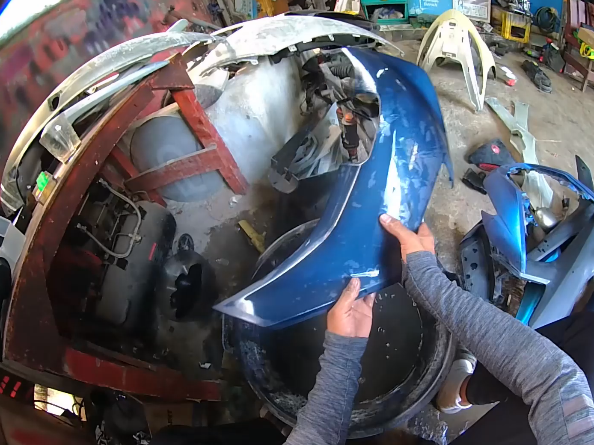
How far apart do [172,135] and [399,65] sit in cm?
83.6

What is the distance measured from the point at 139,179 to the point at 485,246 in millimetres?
1358

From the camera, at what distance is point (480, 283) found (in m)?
0.60

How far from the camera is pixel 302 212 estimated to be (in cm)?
77.9

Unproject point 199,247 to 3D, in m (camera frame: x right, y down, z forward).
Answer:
(-0.398, 0.096, 1.020)

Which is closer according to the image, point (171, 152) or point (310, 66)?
point (171, 152)

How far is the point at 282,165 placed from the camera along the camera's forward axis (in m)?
0.77

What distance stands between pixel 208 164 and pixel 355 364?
31.82 inches

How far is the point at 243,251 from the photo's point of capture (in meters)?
0.98

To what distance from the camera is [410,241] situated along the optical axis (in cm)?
35.9

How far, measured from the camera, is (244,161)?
991mm

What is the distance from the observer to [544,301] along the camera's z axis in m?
0.42

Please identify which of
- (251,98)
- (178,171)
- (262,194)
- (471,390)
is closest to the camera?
(471,390)

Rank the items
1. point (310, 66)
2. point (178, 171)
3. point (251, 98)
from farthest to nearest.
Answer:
point (310, 66) → point (178, 171) → point (251, 98)

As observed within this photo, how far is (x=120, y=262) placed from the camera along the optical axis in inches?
28.37

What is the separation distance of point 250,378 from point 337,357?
0.777 feet

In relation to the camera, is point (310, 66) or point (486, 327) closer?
point (486, 327)

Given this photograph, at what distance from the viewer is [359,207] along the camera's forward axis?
40.0 centimetres

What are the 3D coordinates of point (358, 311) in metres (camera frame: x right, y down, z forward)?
(0.100, 0.148, 0.409)

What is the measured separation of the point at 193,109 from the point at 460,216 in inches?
36.77

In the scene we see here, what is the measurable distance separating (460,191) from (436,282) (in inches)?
27.00

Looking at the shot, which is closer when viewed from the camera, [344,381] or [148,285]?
[344,381]

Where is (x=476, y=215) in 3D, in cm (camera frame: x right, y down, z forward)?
(61.0, -3.3, 75.1)
